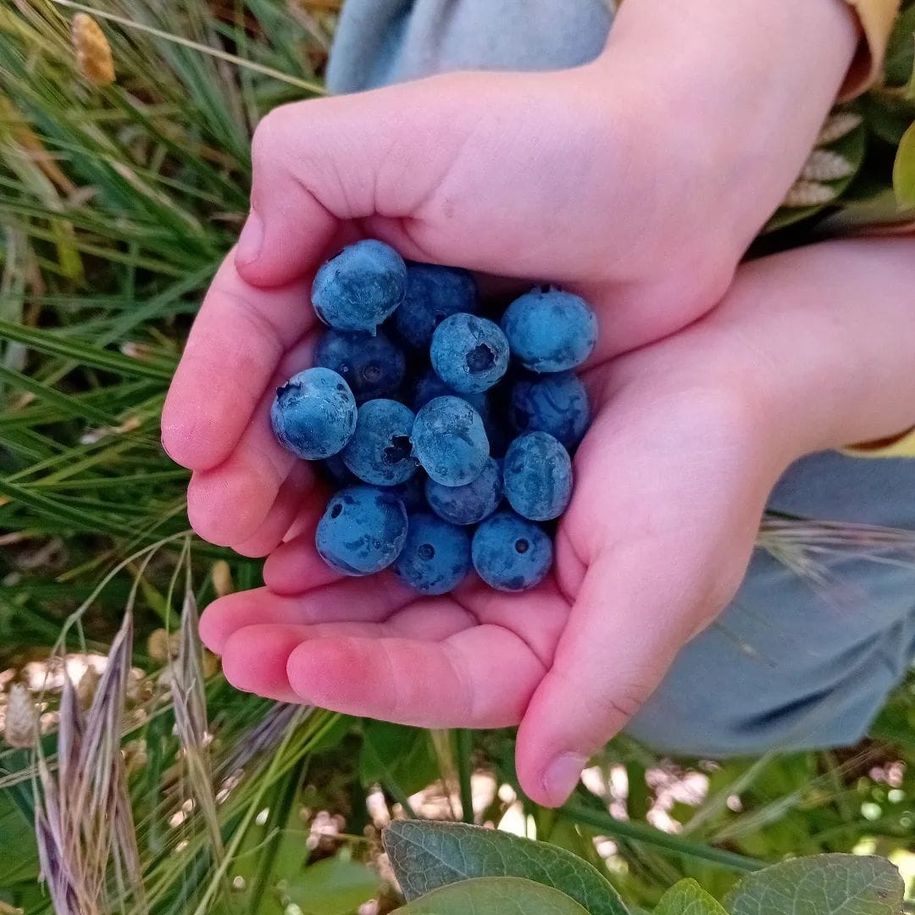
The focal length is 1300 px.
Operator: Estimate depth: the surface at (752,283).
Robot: 0.252 m
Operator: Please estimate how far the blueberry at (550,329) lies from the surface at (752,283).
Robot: 0.050 m
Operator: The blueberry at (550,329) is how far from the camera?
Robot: 0.226 m
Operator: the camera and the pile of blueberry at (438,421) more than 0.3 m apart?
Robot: nope
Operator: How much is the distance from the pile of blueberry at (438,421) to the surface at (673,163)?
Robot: 0.062 m
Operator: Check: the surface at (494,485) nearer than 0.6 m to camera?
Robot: yep
